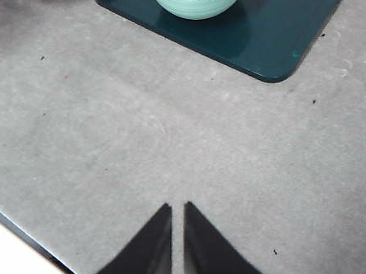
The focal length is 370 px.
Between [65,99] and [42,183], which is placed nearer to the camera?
[42,183]

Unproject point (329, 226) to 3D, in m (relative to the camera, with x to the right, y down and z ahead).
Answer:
(0.122, 0.075, 0.316)

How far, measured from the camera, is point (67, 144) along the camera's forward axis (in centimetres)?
37.2

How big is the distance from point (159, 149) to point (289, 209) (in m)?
0.13

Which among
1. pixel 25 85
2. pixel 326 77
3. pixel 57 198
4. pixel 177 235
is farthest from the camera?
pixel 25 85

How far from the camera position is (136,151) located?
0.36m

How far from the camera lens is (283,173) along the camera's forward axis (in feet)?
1.12

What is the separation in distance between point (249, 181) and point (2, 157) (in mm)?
244

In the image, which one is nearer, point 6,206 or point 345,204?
point 345,204

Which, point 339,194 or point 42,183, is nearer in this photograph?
point 339,194

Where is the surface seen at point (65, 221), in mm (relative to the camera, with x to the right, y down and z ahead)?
(-107, 77, 338)

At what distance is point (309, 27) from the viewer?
1.323 feet

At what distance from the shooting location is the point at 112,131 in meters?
0.38

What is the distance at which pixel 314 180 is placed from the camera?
33.5 cm

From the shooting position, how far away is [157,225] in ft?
0.34

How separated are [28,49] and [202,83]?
0.21m

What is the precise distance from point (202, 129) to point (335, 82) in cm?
14.2

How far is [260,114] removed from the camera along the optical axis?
36.9 cm

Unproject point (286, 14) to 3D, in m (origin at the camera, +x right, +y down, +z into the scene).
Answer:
(0.115, -0.136, 0.416)

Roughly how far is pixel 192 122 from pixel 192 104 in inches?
0.80

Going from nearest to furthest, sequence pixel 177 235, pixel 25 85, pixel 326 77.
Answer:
pixel 177 235 → pixel 326 77 → pixel 25 85

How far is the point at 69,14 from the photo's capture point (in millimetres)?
452

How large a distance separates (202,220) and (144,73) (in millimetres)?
313
